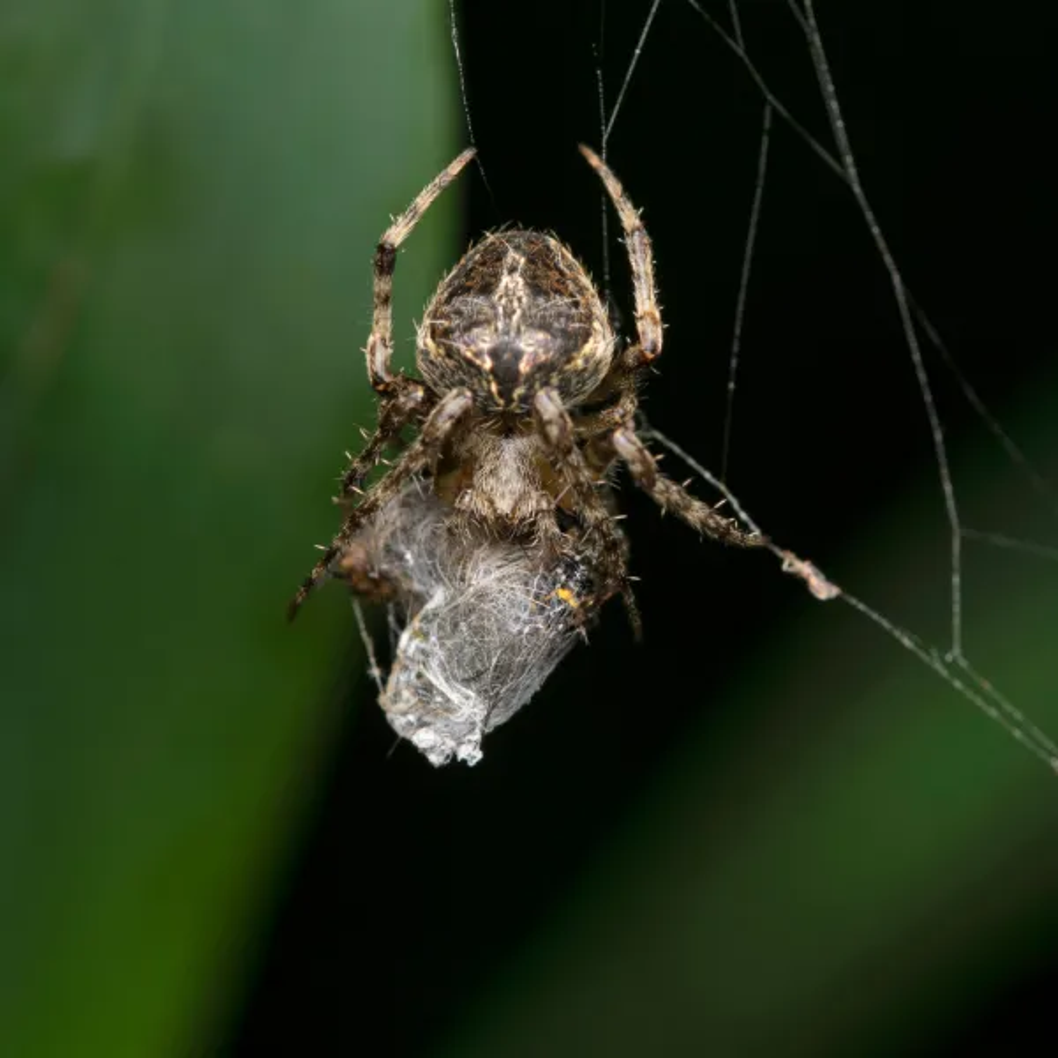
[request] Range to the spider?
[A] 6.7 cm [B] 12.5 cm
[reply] A
